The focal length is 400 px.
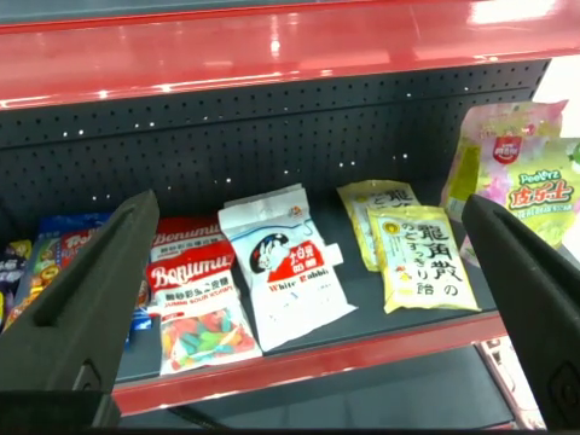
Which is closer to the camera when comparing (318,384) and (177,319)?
(177,319)

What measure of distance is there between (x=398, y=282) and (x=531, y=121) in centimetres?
30.2

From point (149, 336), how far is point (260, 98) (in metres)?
0.37

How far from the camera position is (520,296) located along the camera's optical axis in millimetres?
101

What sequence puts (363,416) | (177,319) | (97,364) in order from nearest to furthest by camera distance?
1. (97,364)
2. (177,319)
3. (363,416)

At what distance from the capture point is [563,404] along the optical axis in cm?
8.4

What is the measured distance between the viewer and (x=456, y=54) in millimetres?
239

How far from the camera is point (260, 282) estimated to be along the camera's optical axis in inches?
21.47

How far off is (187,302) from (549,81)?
693 millimetres

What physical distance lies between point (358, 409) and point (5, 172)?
30.97 inches

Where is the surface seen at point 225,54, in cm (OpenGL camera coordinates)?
(-3.5, 8.8, -21.5)

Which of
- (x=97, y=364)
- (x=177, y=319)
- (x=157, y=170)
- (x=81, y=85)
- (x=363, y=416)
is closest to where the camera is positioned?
(x=97, y=364)

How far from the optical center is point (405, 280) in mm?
566

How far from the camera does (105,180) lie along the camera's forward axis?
617 millimetres

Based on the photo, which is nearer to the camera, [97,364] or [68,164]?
[97,364]

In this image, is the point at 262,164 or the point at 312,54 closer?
the point at 312,54

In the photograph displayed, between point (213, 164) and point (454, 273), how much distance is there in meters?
0.41

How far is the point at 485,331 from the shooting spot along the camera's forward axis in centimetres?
56.5

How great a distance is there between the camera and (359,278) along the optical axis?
59.3 centimetres

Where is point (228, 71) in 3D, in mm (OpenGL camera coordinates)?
(-34, 80, -219)

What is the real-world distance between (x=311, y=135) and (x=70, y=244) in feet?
1.34

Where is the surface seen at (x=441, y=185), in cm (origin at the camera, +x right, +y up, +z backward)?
(28.1, 5.9, -74.5)

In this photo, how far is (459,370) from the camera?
0.91m
